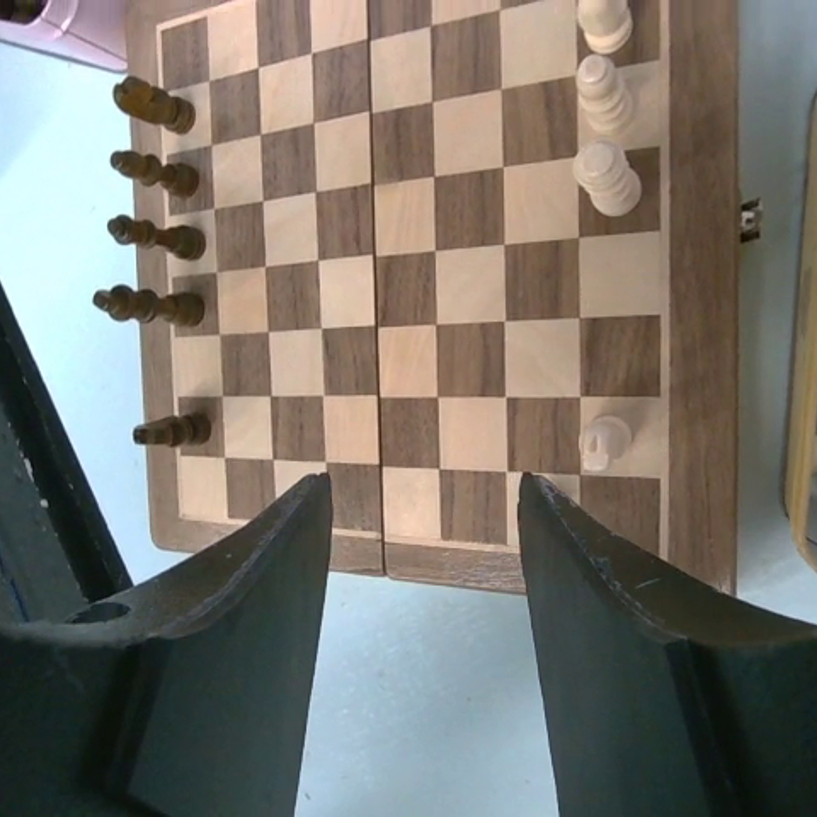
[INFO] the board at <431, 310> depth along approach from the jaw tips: 0.128m.
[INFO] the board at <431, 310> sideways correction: Right 0.002m.
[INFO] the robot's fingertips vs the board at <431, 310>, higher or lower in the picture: Lower.
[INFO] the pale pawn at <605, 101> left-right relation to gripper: Right.
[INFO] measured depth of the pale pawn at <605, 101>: 0.221m.
